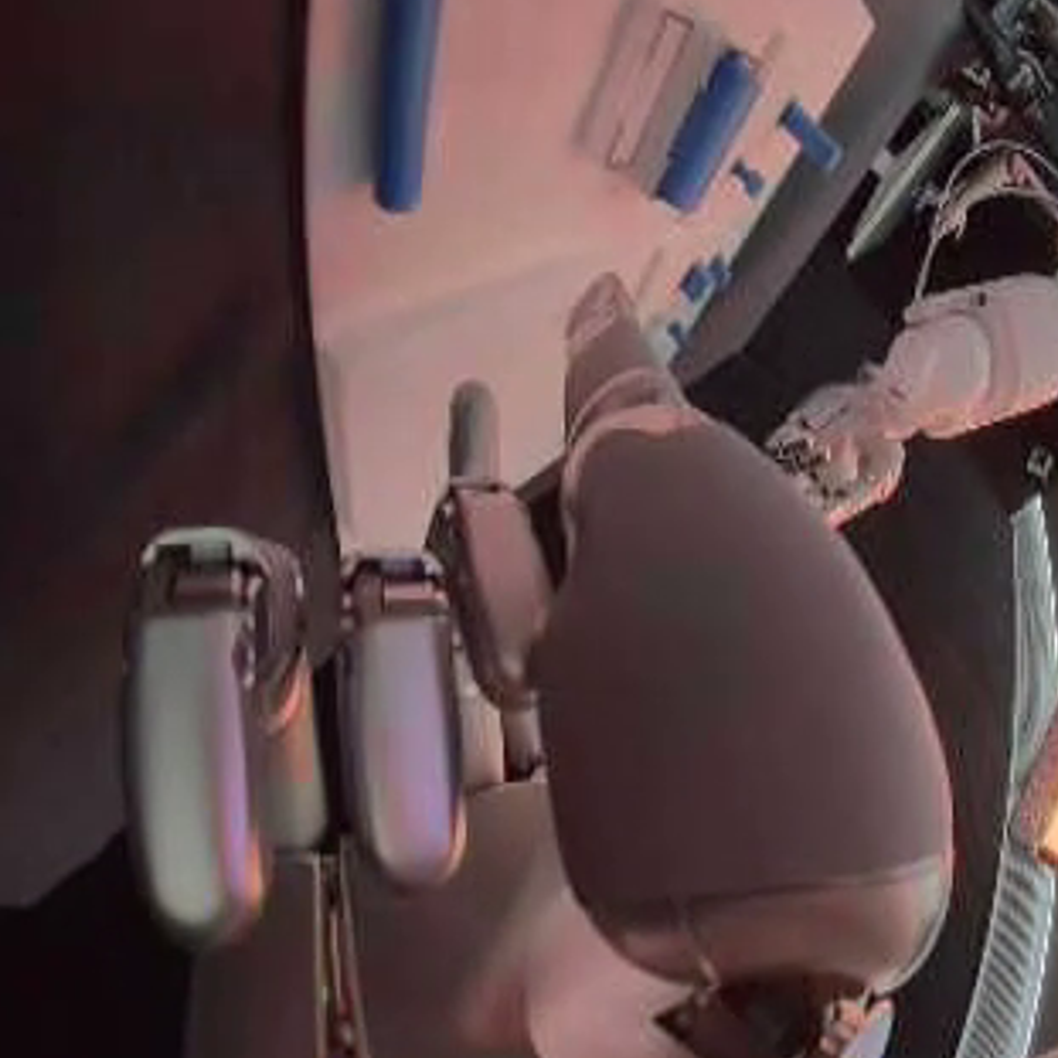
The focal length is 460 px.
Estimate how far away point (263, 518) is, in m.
0.177
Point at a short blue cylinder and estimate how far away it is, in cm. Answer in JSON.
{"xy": [729, 93], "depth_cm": 15.4}
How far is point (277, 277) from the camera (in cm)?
11.4
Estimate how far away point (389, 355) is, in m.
0.173
